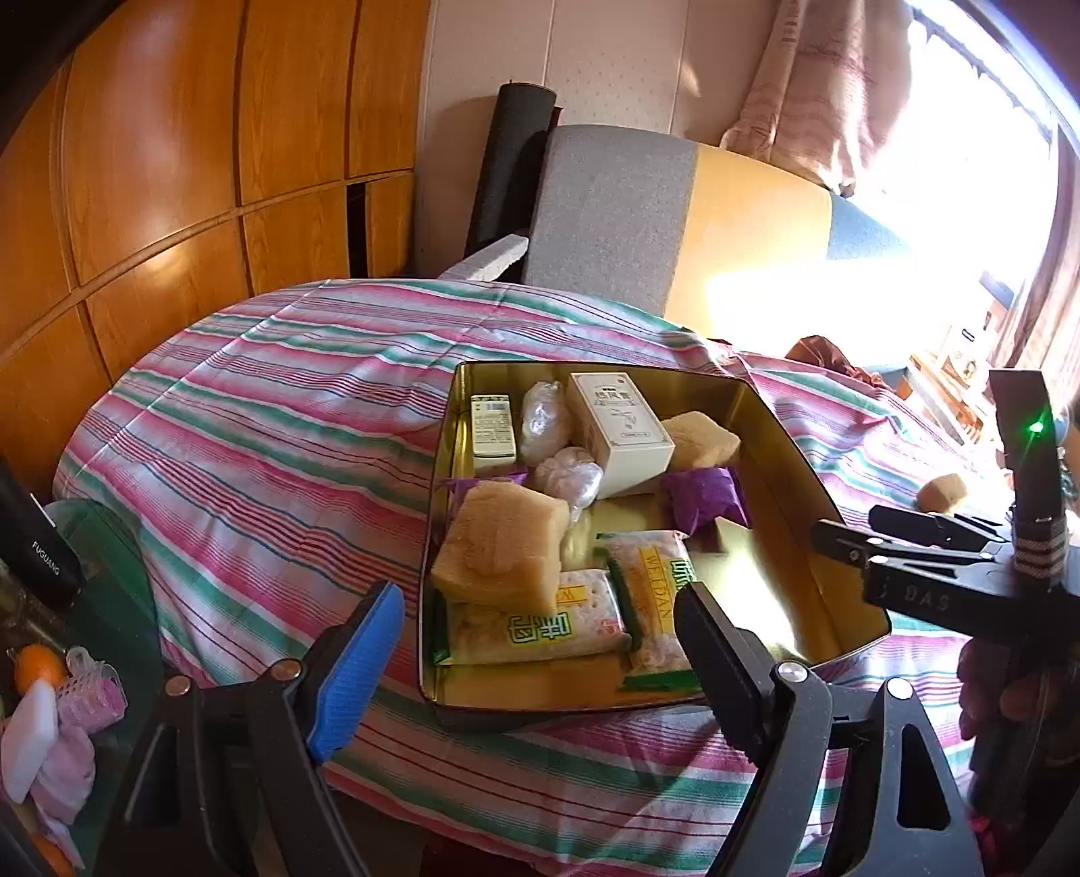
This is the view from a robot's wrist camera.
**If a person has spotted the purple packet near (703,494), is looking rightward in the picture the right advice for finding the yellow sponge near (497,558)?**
No

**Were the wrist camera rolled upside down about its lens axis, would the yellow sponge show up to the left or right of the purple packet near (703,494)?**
Right

